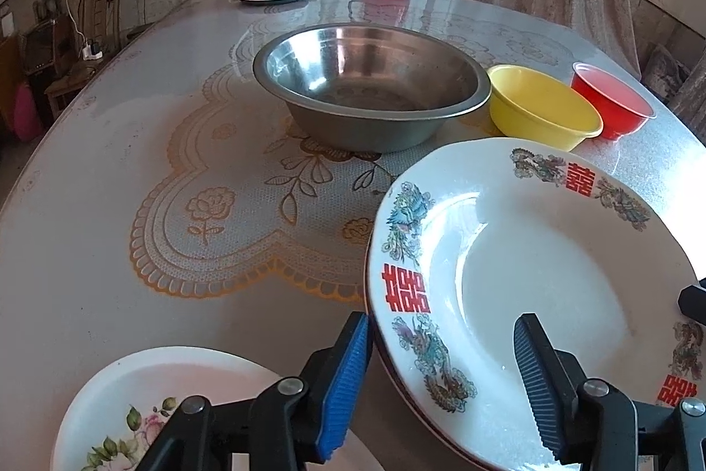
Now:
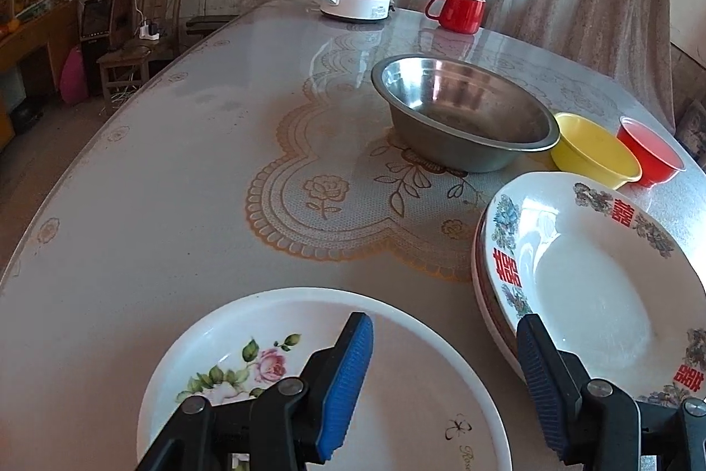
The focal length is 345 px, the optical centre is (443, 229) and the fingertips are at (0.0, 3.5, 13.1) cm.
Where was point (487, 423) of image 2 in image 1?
out of view
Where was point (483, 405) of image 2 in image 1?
out of view
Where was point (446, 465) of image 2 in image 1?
out of view
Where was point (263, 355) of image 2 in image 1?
[146, 422]
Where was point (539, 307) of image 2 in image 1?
[466, 321]
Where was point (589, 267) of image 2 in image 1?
[539, 255]
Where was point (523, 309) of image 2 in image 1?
[429, 346]
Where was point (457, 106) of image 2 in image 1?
[367, 75]
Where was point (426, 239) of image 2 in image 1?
[322, 251]
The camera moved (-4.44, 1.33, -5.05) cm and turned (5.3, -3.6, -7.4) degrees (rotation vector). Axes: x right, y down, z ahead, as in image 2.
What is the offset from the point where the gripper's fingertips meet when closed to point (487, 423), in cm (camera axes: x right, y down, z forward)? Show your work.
In image 1: out of view, so can't triangulate
Depth: about 12.8 cm
Right of the camera: about 1.9 cm
Down from the camera: about 8.2 cm
Offset = (right, down, depth) - fingertips = (1.9, 8.2, 12.8) - (0.0, 3.5, 13.1) = (1.9, 4.7, -0.3) cm
If I closed now, would that point be between the fingertips? no
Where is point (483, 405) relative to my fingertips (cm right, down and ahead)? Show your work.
In image 1: out of view, so can't triangulate
Depth: about 13.3 cm
Right of the camera: about 1.7 cm
Down from the camera: about 7.5 cm
Offset = (right, down, depth) - fingertips = (1.7, 7.5, 13.3) - (0.0, 3.5, 13.1) = (1.7, 4.0, 0.2) cm
If I closed now, would that point be between the fingertips? no
